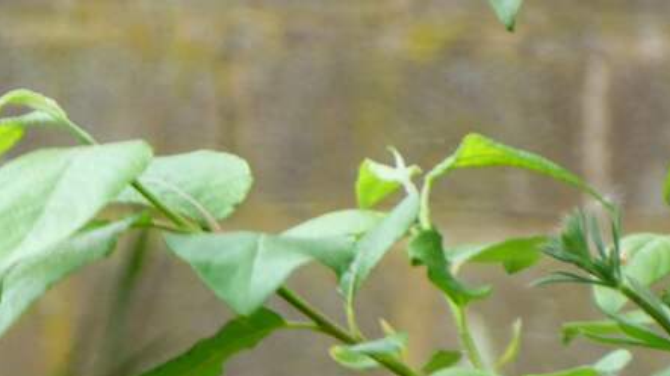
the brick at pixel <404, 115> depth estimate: 2.09 metres
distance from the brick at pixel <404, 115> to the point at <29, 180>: 1.05 metres
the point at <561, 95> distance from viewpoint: 2.08 metres
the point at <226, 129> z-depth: 2.08 metres
